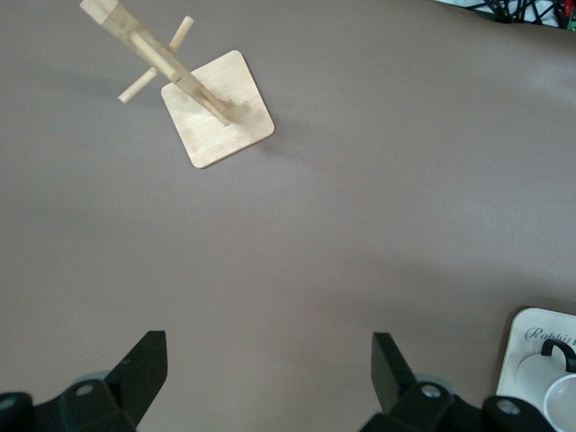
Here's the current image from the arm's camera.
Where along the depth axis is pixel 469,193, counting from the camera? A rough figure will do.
59 centimeters.

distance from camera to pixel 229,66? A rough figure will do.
61 centimeters.

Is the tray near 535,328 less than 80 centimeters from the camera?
Yes.

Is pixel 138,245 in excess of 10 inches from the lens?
Yes.

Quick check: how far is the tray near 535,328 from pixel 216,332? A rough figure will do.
56 centimeters.

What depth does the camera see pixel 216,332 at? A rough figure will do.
64 centimeters.

